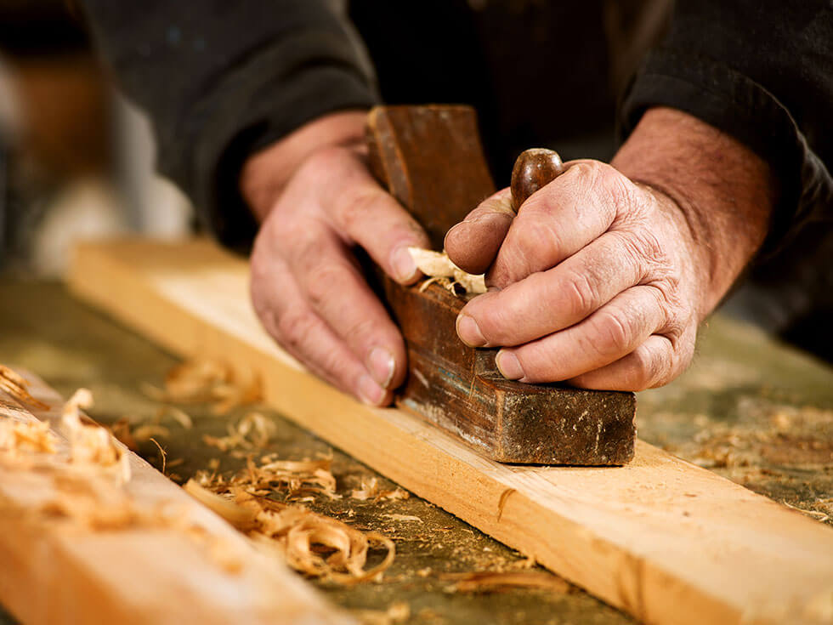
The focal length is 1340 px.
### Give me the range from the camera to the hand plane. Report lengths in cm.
Around 62.6 cm

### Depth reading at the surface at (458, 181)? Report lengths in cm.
Around 67.6 cm

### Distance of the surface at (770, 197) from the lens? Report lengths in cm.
Around 66.2 cm

